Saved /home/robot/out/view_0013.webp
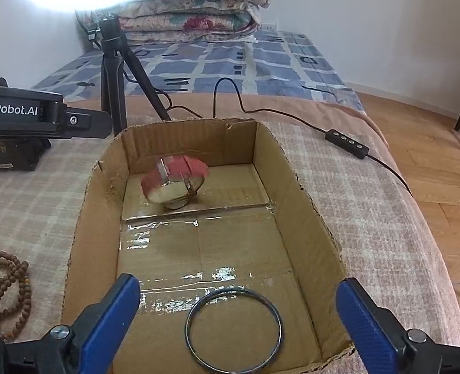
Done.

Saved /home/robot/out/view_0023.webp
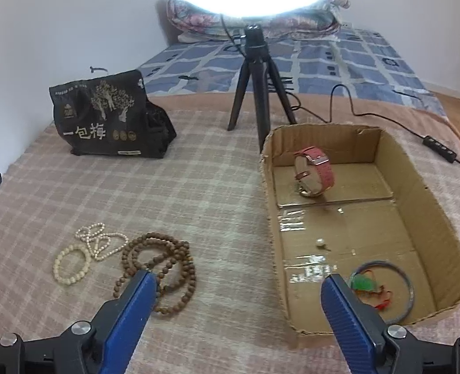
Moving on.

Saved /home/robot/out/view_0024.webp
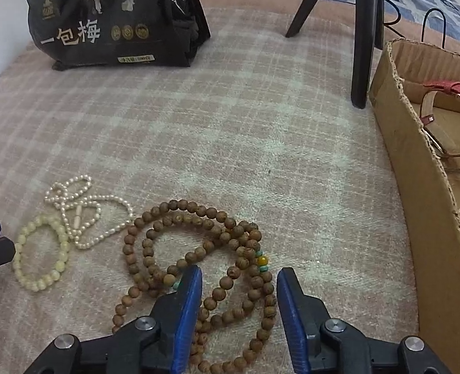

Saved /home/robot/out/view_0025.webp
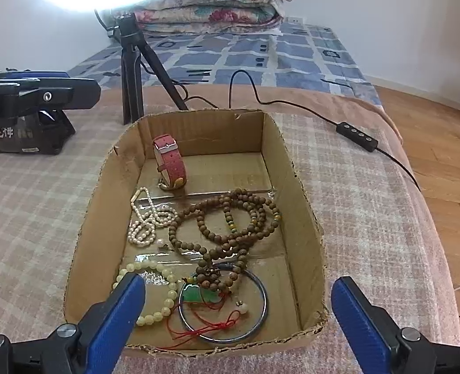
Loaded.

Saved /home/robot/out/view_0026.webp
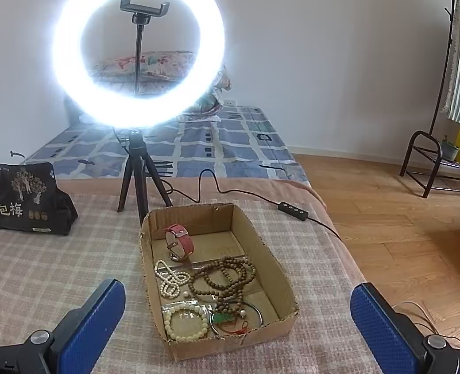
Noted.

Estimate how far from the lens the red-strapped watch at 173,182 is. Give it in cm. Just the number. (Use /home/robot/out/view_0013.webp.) 24.4
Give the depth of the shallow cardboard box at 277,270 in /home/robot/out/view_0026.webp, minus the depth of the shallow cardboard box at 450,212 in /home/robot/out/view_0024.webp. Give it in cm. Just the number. 27.0
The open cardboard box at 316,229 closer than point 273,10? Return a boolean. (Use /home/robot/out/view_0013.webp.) true
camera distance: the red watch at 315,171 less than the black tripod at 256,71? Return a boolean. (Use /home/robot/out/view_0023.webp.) true
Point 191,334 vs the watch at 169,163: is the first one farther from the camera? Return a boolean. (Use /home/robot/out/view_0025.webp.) false
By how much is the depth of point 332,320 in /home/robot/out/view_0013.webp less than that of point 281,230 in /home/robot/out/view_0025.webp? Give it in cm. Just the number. 10.1
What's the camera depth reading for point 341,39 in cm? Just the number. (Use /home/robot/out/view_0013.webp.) 132.1
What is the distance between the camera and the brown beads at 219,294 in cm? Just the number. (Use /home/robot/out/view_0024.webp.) 13.5
